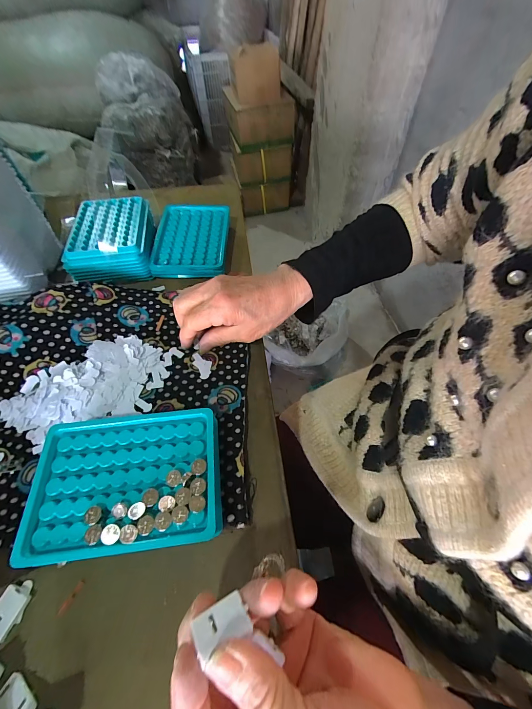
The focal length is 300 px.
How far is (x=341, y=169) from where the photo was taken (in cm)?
118.4

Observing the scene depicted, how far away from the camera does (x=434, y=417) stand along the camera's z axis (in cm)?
20.0

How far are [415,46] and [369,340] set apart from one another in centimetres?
92.0

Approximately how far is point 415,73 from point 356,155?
257 mm

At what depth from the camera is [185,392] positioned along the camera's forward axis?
0.969 feet

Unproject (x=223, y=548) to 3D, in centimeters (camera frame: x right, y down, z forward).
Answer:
(-3.2, 14.9, 22.7)

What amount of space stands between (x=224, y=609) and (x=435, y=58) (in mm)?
1291

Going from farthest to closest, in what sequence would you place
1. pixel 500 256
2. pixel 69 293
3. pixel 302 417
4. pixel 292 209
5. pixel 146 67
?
1. pixel 292 209
2. pixel 146 67
3. pixel 302 417
4. pixel 69 293
5. pixel 500 256

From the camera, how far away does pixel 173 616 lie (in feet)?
0.67

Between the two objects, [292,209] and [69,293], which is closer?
[69,293]

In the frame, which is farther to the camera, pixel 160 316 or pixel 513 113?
pixel 160 316

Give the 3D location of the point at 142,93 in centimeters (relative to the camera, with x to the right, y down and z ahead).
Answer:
(-55.7, -118.0, 133.5)

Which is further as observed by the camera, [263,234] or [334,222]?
[263,234]

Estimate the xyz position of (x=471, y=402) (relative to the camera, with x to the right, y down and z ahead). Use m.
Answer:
(0.117, 0.027, 0.168)

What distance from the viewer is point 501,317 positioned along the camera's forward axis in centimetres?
16.0

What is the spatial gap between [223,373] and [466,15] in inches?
43.06

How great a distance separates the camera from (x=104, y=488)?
0.22m

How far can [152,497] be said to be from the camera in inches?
8.23

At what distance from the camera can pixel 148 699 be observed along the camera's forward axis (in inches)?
7.25

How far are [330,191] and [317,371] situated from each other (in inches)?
33.64

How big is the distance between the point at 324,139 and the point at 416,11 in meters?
0.47

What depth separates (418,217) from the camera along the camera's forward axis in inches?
12.22

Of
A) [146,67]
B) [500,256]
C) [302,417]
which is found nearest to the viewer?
[500,256]
